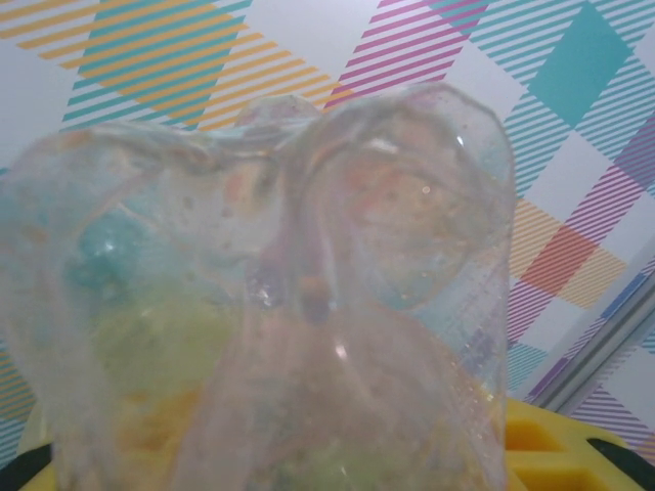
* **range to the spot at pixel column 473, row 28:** 13.6 inches
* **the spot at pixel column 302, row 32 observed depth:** 12.3 inches
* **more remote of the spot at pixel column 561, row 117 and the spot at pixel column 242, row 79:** the spot at pixel column 561, row 117
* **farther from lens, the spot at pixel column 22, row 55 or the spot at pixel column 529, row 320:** the spot at pixel column 529, row 320
